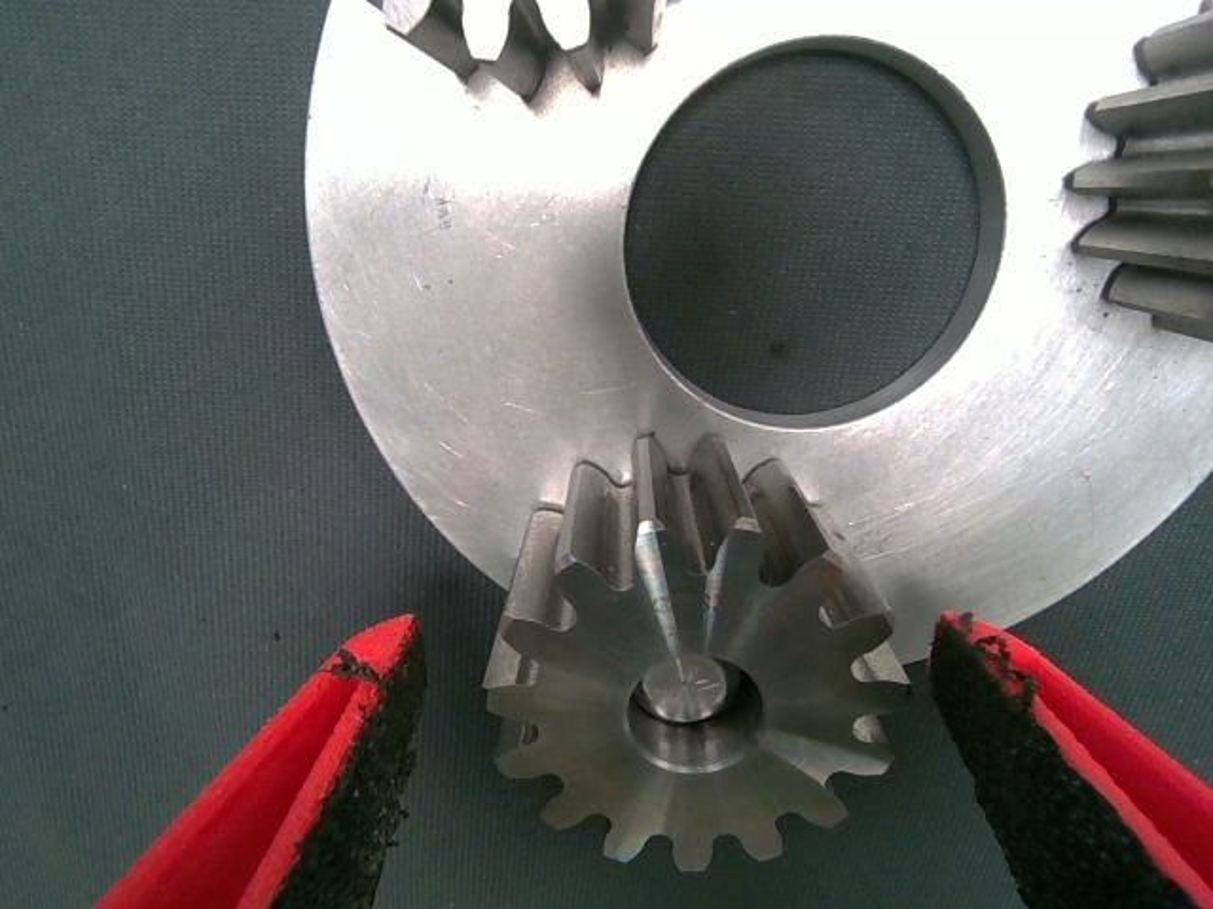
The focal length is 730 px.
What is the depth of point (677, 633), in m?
0.08
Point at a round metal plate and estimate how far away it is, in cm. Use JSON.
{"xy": [995, 478], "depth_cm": 10.6}
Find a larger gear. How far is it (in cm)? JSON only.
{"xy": [685, 667], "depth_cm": 9.0}
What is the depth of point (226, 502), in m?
0.12
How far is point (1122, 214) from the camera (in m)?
0.09
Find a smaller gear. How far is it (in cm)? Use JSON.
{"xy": [506, 38], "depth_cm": 6.8}
